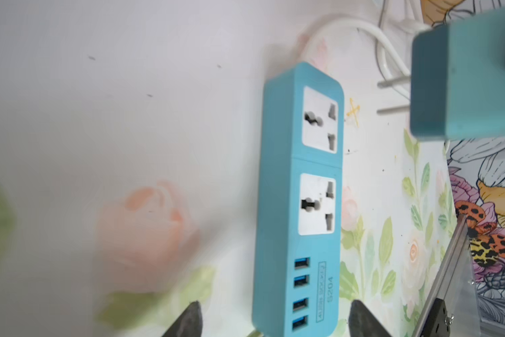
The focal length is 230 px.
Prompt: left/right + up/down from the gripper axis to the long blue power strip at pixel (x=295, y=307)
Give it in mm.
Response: right: 10 mm, down: 30 mm

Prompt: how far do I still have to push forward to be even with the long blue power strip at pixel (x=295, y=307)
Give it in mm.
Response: 26 mm

